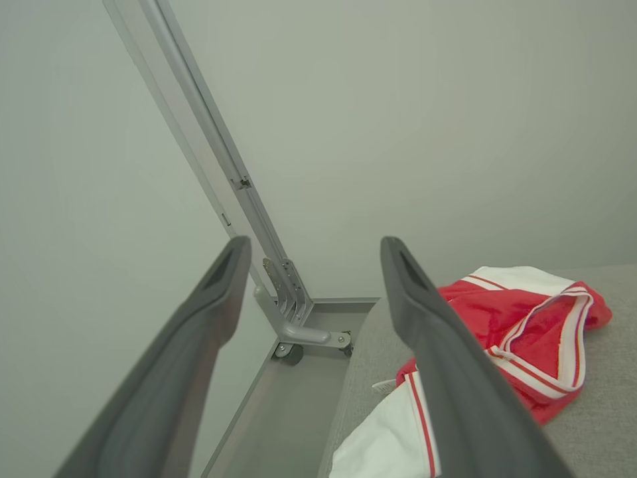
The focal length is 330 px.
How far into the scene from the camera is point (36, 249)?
0.37 meters

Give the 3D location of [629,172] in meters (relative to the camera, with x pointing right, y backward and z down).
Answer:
(0.497, -0.514, -0.106)

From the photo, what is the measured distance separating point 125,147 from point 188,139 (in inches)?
5.58

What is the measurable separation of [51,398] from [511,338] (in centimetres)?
51.9

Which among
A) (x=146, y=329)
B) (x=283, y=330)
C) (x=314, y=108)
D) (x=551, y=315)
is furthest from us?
(x=283, y=330)

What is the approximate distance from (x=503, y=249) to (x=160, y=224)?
2.094ft

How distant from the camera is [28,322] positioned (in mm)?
363

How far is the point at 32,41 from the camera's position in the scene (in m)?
0.36

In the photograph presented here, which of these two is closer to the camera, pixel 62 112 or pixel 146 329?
pixel 62 112

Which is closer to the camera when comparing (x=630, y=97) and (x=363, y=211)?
(x=630, y=97)

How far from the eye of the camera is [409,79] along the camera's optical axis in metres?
0.53

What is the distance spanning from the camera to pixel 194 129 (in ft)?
2.03

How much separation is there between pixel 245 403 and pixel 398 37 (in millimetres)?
759

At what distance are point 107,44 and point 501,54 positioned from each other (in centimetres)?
59.2

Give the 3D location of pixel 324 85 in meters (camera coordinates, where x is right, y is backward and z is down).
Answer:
(0.011, -0.565, -0.272)

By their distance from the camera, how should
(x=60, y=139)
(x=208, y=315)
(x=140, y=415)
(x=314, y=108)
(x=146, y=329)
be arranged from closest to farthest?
(x=140, y=415)
(x=208, y=315)
(x=60, y=139)
(x=146, y=329)
(x=314, y=108)

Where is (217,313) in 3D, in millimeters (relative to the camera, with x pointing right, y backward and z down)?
(-26, -82, 19)

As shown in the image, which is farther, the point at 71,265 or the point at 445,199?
the point at 445,199

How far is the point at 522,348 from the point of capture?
0.29 m

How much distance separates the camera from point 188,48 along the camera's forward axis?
1.867 ft

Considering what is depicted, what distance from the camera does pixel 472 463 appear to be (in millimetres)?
57

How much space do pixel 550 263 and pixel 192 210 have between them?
69.1cm

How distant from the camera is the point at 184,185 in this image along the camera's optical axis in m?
0.59
